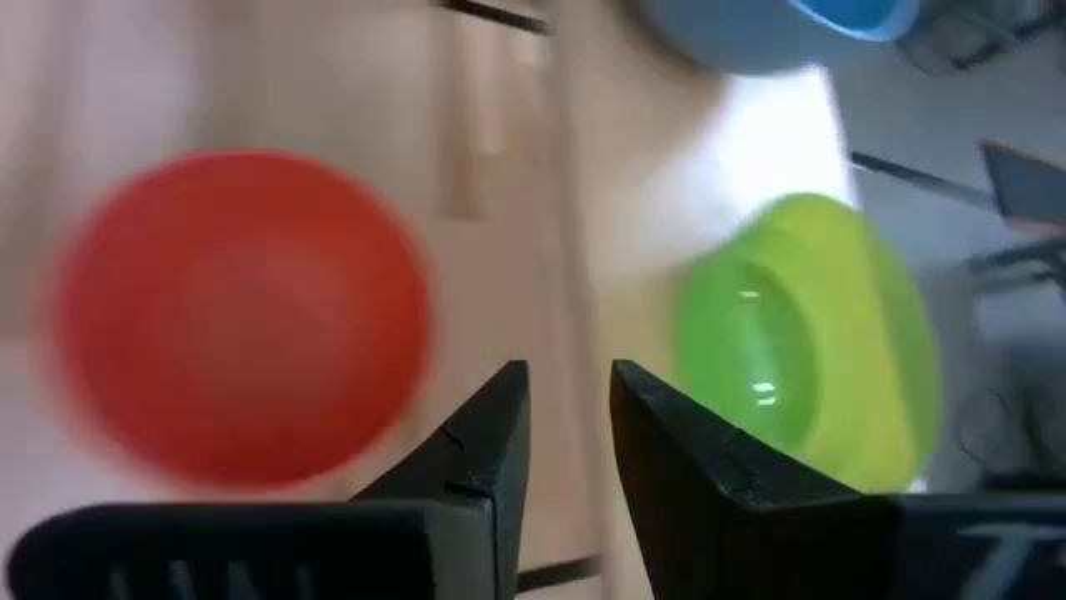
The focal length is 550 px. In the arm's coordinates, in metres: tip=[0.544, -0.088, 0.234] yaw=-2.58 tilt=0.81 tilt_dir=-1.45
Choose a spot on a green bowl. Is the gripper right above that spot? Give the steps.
Green bowl: pixel (808, 359)
Where the gripper would land: (380, 459)
Offset right in the picture: about 0.167 m
Offset up in the picture: about 0.042 m
Picture right, in the arm's axes = (cos(yaw), sin(yaw)) = (cos(-2.58), sin(-2.58)) = (-0.846, -0.533)
Picture up, in the arm's axes = (-sin(yaw), cos(yaw)) = (0.533, -0.846)
Move = offset right * picture right + offset up * picture up = 0.167 * (-0.846, -0.533) + 0.042 * (0.533, -0.846) = (-0.119, -0.125) m
Target = tip + move = (0.544, -0.088) + (-0.119, -0.125) = (0.425, -0.213) m
Length of the move = sqrt((-0.119)^2 + (-0.125)^2) = 0.173 m
Lined up (within 0.02 m)? 0.173 >= 0.02, so no
